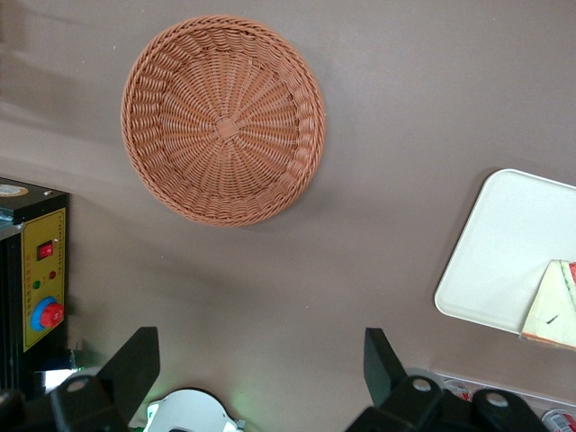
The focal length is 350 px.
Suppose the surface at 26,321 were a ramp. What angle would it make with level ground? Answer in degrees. Around 81 deg
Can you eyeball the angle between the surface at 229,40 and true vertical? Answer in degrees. Around 33 deg
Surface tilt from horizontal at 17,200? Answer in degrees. Around 89 deg
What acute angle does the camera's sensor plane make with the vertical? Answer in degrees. Around 74 deg
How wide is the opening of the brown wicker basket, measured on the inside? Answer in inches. Around 10.8 inches
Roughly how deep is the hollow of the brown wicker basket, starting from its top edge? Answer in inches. Around 1.7 inches
